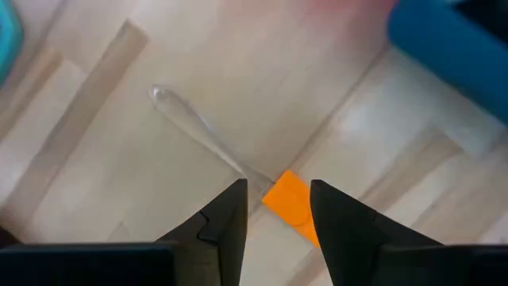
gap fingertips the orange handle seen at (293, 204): 0.09 m.
